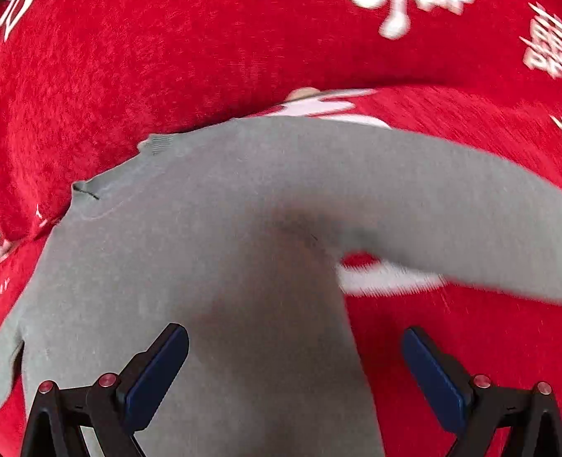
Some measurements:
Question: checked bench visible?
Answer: no

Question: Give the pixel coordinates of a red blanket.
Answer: (125, 72)

